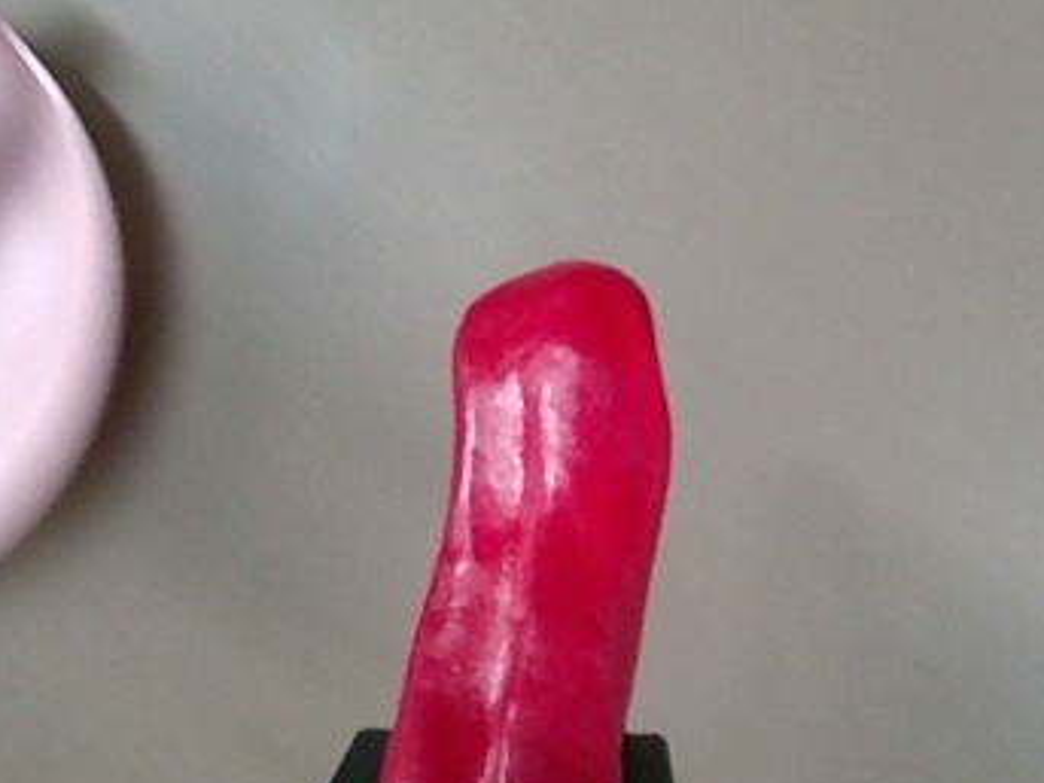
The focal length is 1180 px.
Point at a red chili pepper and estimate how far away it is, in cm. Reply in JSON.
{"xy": [528, 601], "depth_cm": 13.1}
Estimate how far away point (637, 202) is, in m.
0.355
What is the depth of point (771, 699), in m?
0.348
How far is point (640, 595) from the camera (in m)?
0.137
